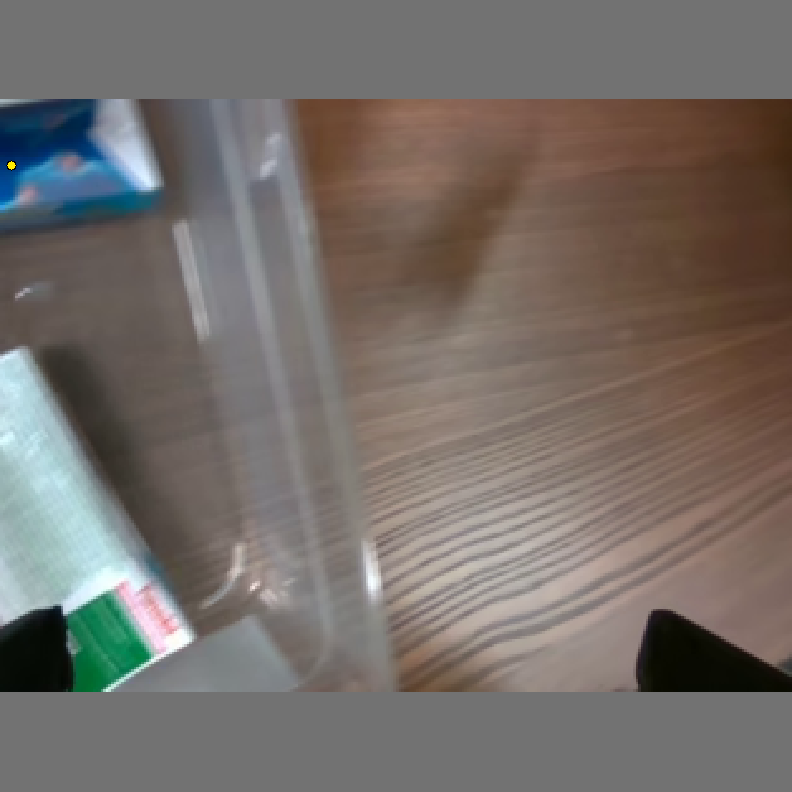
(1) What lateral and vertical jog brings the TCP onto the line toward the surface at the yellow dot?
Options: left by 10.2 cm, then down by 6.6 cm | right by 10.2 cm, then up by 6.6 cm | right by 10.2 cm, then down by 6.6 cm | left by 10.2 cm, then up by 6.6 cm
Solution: left by 10.2 cm, then up by 6.6 cm
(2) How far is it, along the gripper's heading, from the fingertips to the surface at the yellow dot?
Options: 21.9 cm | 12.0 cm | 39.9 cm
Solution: 12.0 cm
